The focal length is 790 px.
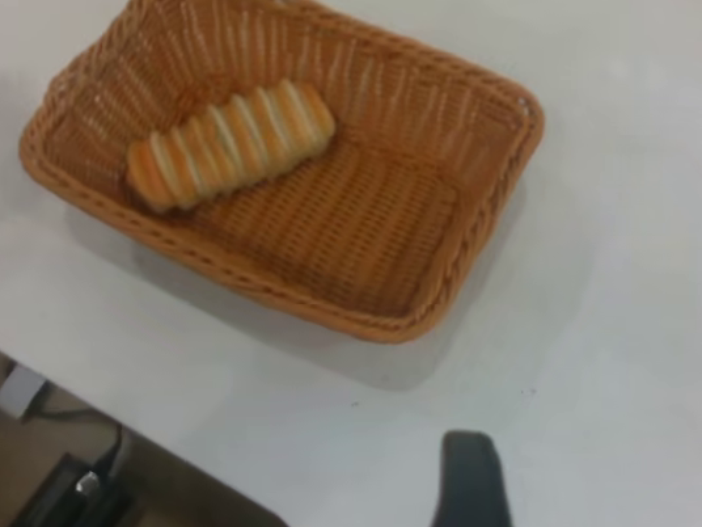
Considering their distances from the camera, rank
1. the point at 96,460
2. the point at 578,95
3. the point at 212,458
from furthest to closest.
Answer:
the point at 96,460 → the point at 578,95 → the point at 212,458

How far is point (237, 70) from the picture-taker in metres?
0.605

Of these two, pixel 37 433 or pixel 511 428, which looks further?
pixel 37 433

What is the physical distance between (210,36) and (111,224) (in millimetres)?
185

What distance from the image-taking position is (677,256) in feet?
1.823

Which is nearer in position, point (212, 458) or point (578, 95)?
point (212, 458)

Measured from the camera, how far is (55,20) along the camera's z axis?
25.96 inches

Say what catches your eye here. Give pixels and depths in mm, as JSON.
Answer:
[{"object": "basket", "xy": [485, 231], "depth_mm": 463}]

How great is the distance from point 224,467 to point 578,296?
26.2cm

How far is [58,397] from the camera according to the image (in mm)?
1445

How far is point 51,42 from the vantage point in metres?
0.650

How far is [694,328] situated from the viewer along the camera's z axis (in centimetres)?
53.3

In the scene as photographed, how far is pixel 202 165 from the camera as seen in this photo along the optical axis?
21.43 inches

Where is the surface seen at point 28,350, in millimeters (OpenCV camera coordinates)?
(-219, 59, 542)

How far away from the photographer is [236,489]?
49.9 centimetres

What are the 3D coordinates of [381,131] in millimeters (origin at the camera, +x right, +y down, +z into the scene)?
(22, -95, 580)

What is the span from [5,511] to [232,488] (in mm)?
1050

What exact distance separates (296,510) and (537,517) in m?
0.148
